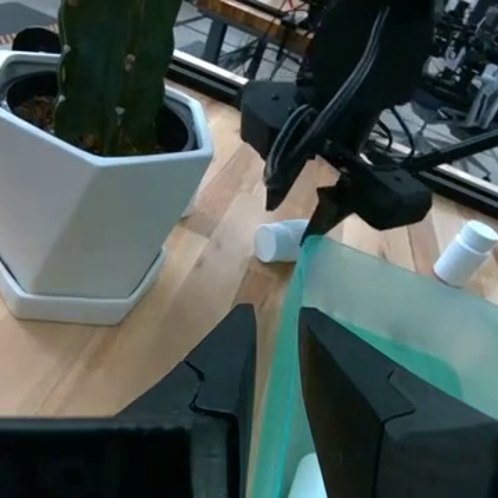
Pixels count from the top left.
Tell me which way, left or right, the TCP should go for the bottle seen at <466, 253>.
A. left
B. right
B.
Project the fingertip-to-bottle seen at <466, 253> vector onto the approach axis: how long is it?
A. 27 inches
B. 14 inches
C. 51 inches
B.
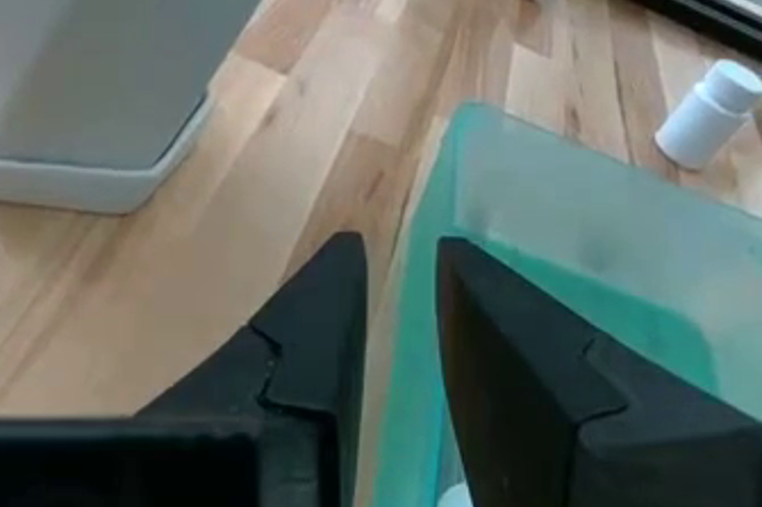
Tell me which way, left or right, the TCP should go for the bottle seen at <717, 105>.
A. right
B. left
A.
Project the fingertip-to-bottle seen at <717, 105> vector onto the approach axis: how long is it?
A. 69 inches
B. 152 inches
C. 31 inches
D. 14 inches
D.
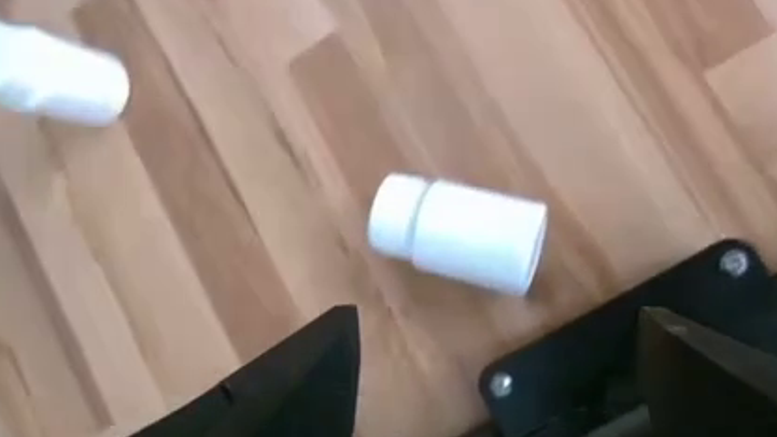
Project the fingertip-to-bottle seen at <462, 230> vector onto the approach axis: how long is it?
A. 5 inches
B. 2 inches
C. 3 inches
D. 8 inches
A.
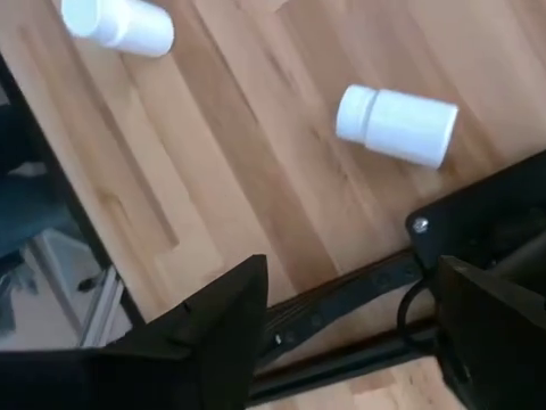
Project the fingertip-to-bottle seen at <400, 123> vector onto the approach axis: how long is it?
A. 5 inches
B. 14 inches
C. 24 inches
D. 9 inches
A.
